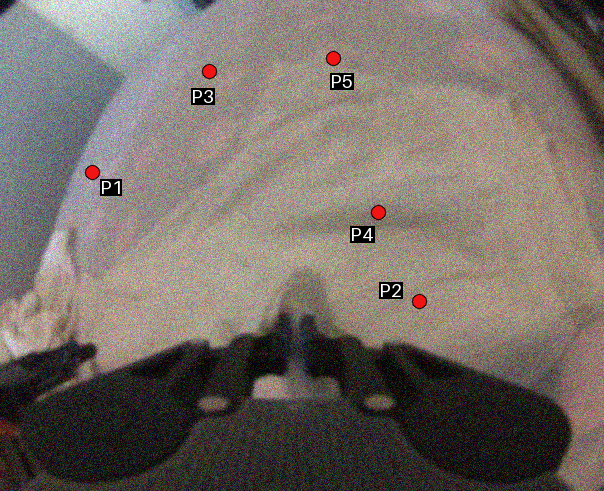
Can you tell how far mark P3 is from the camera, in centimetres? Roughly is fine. About 45 cm
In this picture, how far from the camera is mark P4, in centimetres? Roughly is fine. About 16 cm
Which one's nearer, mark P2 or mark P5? Mark P2
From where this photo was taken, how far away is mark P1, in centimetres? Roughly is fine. About 64 cm
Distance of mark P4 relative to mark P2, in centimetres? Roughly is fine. About 6 cm
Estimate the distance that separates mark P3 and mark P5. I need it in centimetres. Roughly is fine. About 29 cm
